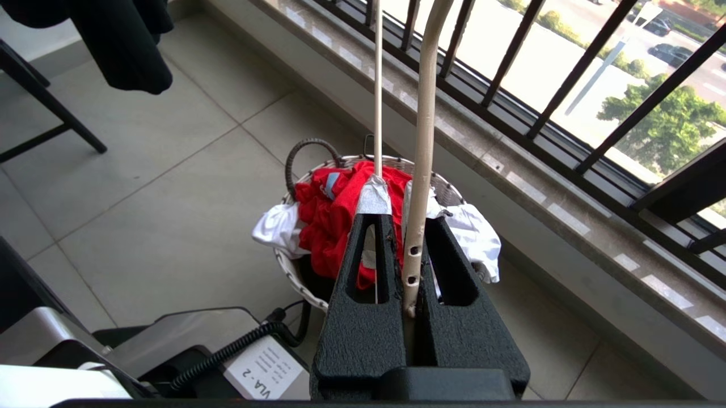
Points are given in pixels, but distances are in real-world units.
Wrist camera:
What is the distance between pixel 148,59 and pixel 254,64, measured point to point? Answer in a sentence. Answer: Between pixel 148,59 and pixel 254,64, the distance is 840 mm.
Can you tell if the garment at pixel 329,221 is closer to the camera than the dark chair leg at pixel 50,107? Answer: yes
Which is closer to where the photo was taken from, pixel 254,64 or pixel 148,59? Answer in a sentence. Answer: In this photo, of pixel 254,64 and pixel 148,59, the one closer to the camera is pixel 148,59.
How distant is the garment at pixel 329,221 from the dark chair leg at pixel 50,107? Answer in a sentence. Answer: From the dark chair leg at pixel 50,107 to the garment at pixel 329,221 it is 862 mm.
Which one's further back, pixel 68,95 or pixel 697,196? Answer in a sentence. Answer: When pixel 68,95 and pixel 697,196 are compared by camera distance, the farther is pixel 68,95.
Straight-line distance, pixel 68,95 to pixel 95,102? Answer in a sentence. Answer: The real-world distance between pixel 68,95 and pixel 95,102 is approximately 100 mm.
